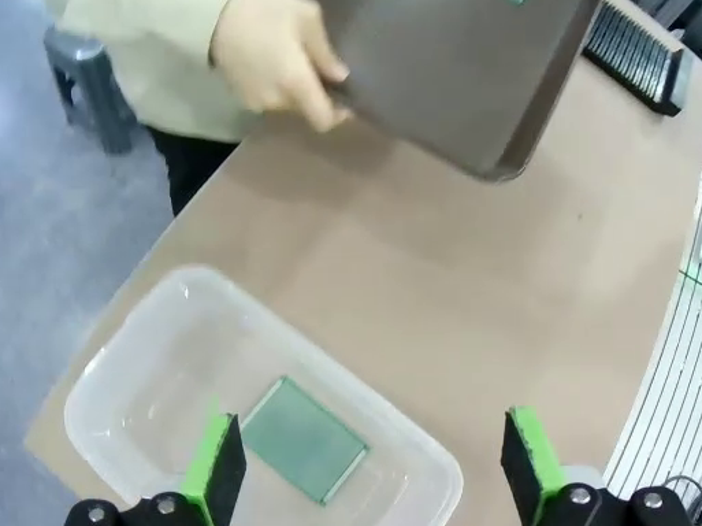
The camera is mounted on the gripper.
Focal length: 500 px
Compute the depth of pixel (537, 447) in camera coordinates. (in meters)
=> 0.116 m
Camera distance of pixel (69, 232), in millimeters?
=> 1392 mm
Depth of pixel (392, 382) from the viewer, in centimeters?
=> 51.7 cm
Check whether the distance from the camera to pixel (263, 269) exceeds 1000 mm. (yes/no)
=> no
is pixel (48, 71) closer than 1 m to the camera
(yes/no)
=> no
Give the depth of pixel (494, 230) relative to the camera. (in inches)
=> 23.2 in
